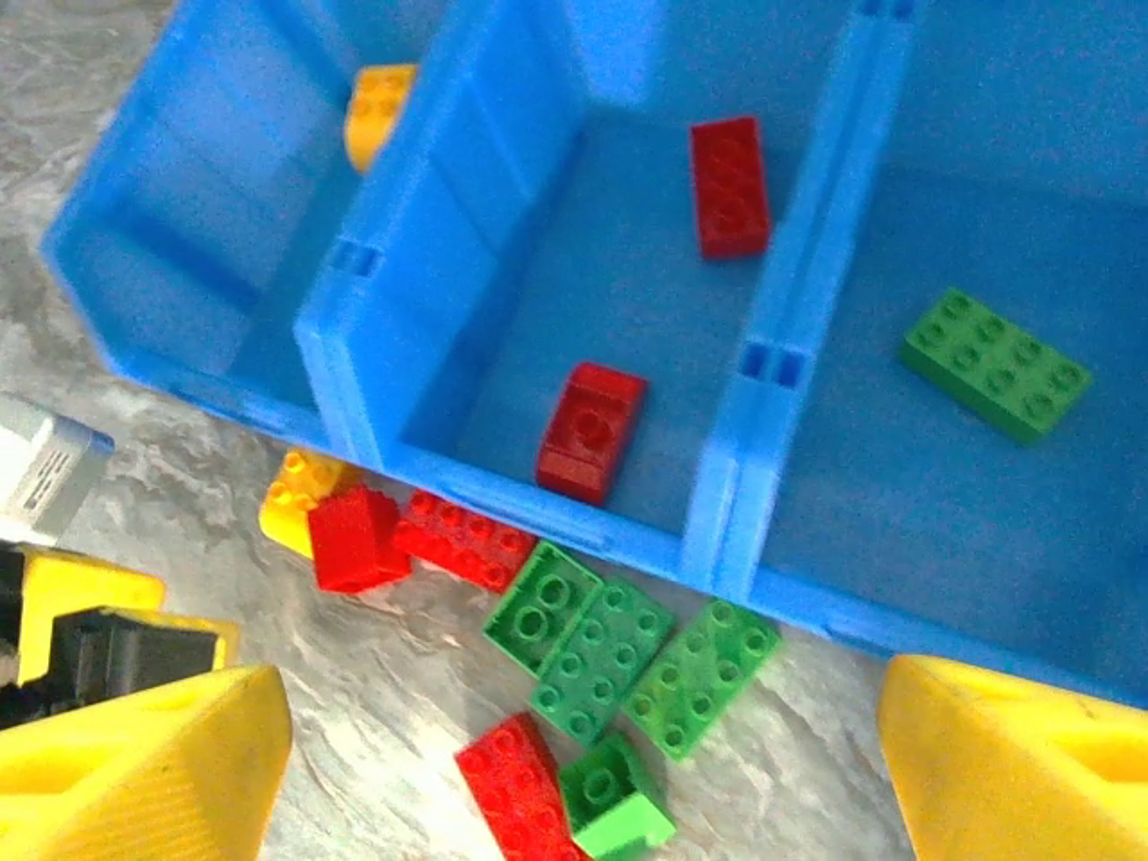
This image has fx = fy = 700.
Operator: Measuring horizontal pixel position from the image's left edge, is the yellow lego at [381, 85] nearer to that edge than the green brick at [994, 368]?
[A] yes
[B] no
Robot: A
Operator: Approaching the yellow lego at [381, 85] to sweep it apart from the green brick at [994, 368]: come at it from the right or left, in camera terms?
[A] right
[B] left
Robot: A
